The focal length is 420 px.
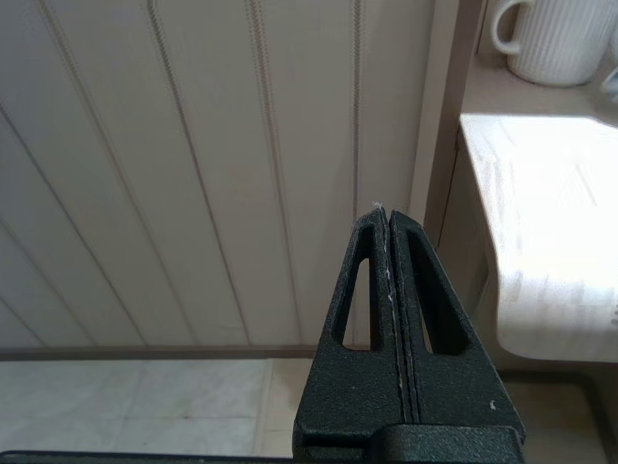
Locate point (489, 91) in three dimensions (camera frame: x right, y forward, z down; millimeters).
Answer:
(179, 400, -139)

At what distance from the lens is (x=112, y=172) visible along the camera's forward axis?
48.1 centimetres

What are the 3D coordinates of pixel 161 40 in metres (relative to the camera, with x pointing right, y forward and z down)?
(-0.126, 0.376, -0.164)

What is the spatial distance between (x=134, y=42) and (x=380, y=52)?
0.701ft

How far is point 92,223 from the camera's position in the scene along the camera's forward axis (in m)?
0.54

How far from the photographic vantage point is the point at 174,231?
0.54 meters

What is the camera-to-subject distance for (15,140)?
0.46 metres

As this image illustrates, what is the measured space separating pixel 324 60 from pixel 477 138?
0.503ft

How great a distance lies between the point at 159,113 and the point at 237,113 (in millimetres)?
75

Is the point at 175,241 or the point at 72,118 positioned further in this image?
the point at 175,241

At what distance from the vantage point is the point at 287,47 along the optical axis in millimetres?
371

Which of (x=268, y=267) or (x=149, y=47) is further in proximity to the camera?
(x=268, y=267)

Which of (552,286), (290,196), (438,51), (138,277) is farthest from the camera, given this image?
(138,277)

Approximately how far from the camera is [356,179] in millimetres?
469

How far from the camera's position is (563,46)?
0.38 m

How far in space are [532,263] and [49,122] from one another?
46.1 centimetres

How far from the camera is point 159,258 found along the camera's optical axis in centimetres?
58.4

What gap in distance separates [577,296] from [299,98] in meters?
0.29

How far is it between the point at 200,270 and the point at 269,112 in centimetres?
27.5

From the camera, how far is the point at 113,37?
1.239 feet

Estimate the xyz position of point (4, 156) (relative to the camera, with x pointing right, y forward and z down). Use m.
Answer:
(-0.320, 0.475, -0.079)

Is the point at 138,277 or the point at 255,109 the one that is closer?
the point at 255,109

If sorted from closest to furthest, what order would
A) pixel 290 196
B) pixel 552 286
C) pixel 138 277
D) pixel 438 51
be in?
pixel 552 286 → pixel 438 51 → pixel 290 196 → pixel 138 277
